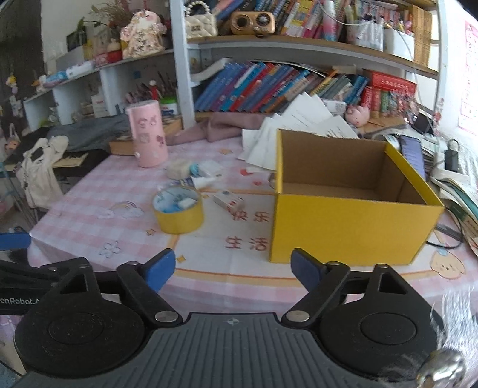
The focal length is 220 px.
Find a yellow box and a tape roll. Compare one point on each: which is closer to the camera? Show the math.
Yellow box: pixel (352, 203), depth ≈ 21.8 cm
Tape roll: pixel (181, 221), depth ≈ 34.3 cm
Compare the depths: 21.8 < 34.3
Closer: yellow box
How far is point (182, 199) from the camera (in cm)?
40.3
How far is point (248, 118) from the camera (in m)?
0.668
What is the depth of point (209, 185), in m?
0.466
